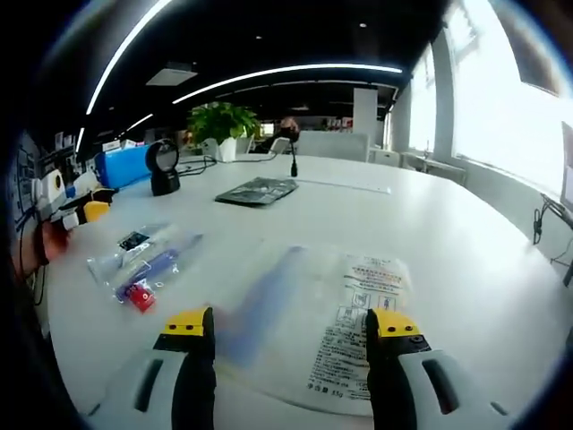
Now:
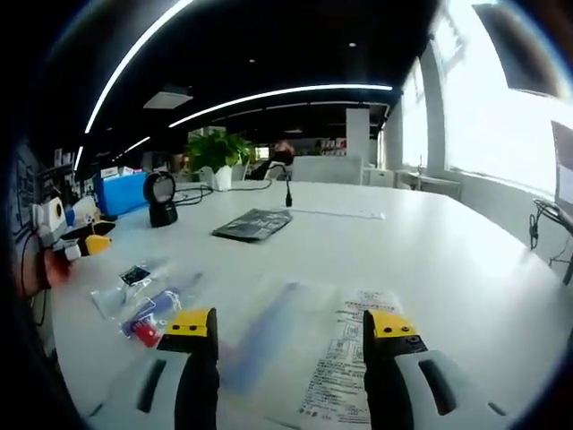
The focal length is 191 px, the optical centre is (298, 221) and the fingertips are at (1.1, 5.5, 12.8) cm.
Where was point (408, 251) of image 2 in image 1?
[413, 226]
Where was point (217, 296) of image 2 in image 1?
[217, 259]
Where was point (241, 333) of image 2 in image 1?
[240, 298]
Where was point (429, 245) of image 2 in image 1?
[433, 224]
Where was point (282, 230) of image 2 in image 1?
[287, 197]
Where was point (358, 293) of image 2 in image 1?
[365, 259]
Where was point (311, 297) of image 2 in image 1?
[315, 261]
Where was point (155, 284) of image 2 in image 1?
[153, 247]
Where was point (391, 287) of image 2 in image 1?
[397, 256]
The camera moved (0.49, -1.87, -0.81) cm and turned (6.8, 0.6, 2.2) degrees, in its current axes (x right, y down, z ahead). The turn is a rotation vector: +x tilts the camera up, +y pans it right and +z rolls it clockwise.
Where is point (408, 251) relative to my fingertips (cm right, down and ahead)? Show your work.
Same point in image 1: (413, 226)
Lens distortion: too large to triangulate
Depth ≈ 26.9 cm
Right of the camera ≈ 17.9 cm
Down from the camera ≈ 4.9 cm
From the fingertips = (right, down, depth) - fingertips = (17.9, 4.9, 26.9) - (1.1, 5.5, 12.8) = (16.8, -0.6, 14.1) cm
Is that point where the fingertips would close? no
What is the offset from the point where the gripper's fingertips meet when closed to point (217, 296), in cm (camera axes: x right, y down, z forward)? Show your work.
Same point in image 1: (217, 259)
Lens distortion: too large to triangulate
Depth ≈ 18.0 cm
Right of the camera ≈ -8.7 cm
Down from the camera ≈ 8.1 cm
From the fingertips = (right, down, depth) - fingertips = (-8.7, 8.1, 18.0) - (1.1, 5.5, 12.8) = (-9.8, 2.6, 5.2) cm
Is that point where the fingertips would close? no
